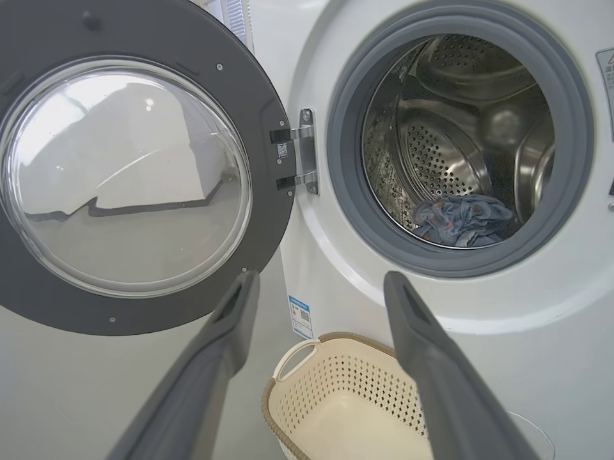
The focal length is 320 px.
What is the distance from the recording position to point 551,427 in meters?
0.362

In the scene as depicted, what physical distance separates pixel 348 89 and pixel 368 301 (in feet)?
1.060

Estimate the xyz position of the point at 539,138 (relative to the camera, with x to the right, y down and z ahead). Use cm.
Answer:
(41.4, -16.2, 53.4)

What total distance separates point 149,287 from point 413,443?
18.63 inches

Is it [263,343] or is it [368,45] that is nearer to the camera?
[368,45]

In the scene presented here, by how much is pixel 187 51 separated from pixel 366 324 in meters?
0.477

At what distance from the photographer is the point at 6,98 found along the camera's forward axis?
0.997 ft

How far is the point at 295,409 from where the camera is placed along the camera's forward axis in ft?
1.678

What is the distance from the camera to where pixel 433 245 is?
465 mm

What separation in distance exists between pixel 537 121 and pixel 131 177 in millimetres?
641

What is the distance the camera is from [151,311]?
0.450m

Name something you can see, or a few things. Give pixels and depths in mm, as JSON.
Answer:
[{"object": "clothes", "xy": [466, 220], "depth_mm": 514}]

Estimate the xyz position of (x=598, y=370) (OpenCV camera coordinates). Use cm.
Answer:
(30.3, 14.6, 30.4)

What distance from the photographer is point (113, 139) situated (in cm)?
34.4

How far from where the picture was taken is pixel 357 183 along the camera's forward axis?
1.627 feet

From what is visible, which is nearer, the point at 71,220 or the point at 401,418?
the point at 71,220

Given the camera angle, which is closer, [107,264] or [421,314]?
[421,314]

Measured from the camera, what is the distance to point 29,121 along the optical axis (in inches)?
12.33
